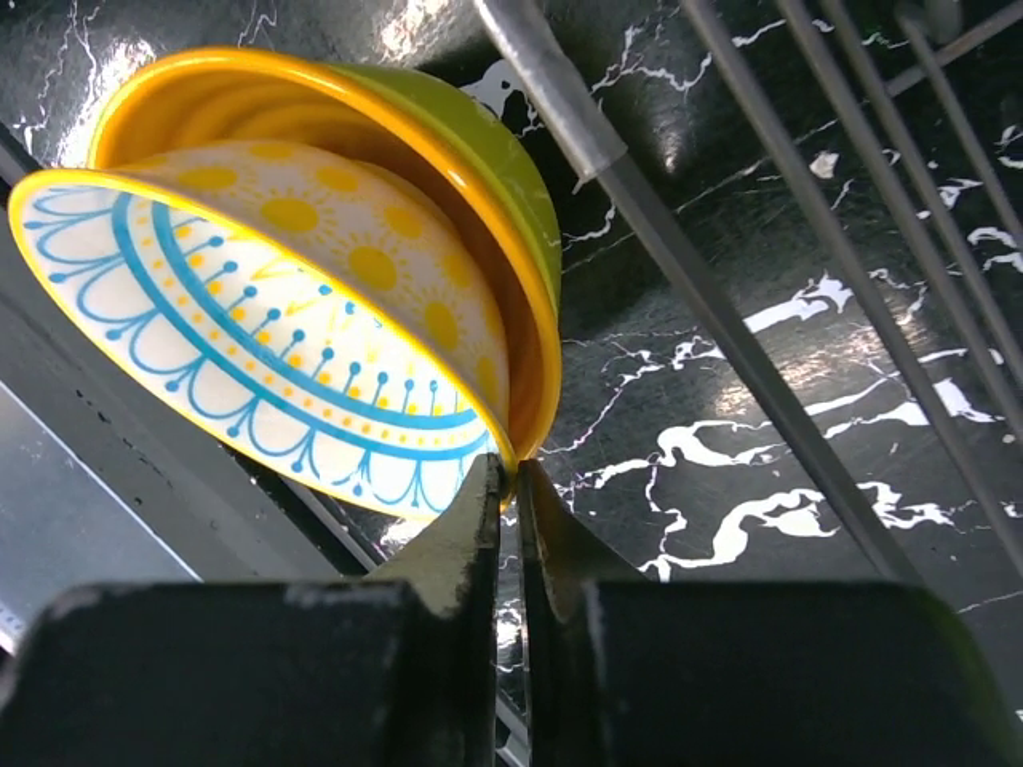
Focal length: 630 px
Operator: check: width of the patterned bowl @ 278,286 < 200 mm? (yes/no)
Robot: Yes
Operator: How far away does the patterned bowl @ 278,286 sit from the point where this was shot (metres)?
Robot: About 0.181 m.
